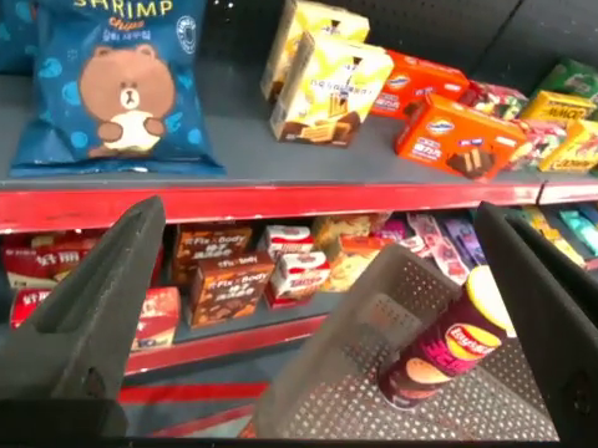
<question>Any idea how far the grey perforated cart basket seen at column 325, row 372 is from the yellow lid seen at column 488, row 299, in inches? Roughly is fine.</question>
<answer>8 in</answer>
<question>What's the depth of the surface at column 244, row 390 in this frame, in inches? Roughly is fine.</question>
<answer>40 in</answer>
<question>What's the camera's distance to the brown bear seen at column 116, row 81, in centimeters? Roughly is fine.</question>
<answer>35 cm</answer>
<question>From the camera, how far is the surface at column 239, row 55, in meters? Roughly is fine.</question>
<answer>0.61 m</answer>
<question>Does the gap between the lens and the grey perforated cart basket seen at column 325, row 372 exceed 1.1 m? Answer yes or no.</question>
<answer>No</answer>
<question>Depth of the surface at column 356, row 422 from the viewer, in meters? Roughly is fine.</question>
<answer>0.45 m</answer>
